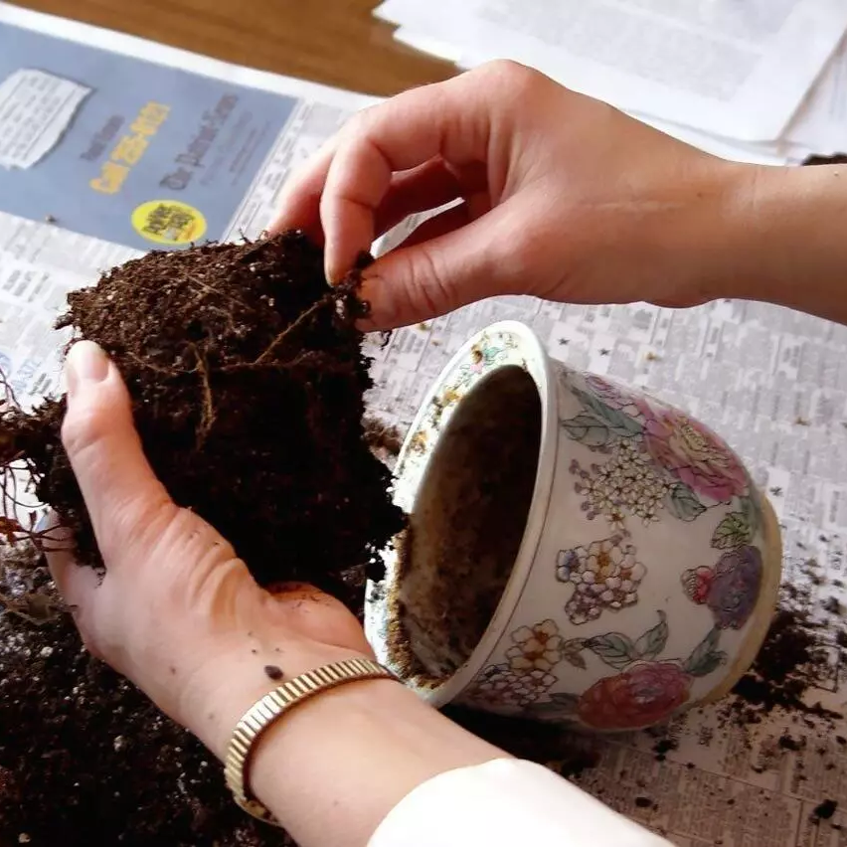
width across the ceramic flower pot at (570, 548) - 0.120 m
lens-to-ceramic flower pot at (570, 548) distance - 0.428 m
